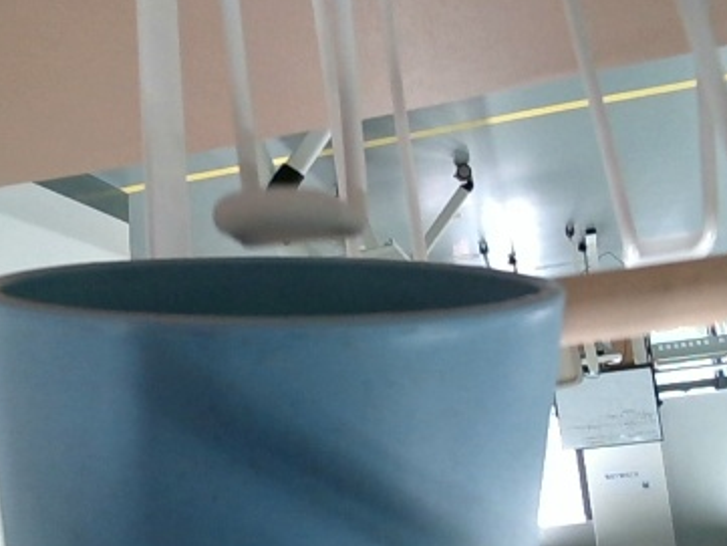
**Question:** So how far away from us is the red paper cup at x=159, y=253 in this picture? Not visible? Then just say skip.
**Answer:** skip

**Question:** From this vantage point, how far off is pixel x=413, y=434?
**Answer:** It's about 8.1 cm away.

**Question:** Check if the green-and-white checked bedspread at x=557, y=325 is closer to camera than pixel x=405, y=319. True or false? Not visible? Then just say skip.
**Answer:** skip

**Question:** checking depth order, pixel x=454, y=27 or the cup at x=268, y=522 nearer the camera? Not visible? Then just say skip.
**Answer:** The closer one is the cup at x=268, y=522.

